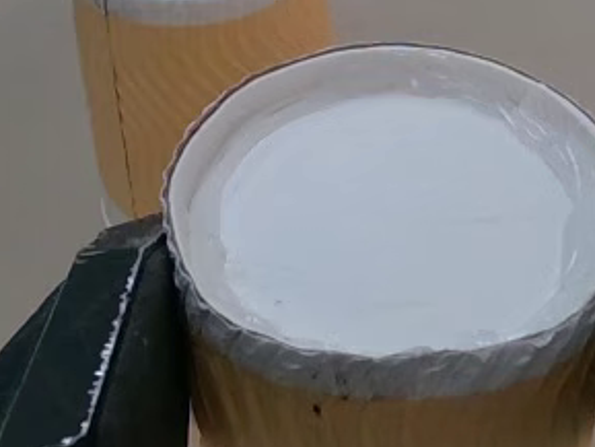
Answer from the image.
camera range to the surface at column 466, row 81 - 4.3 inches
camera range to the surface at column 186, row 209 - 3.7 inches
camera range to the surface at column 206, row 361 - 3.4 inches
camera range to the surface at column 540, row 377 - 3.1 inches
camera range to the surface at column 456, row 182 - 3.8 inches
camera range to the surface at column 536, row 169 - 3.8 inches
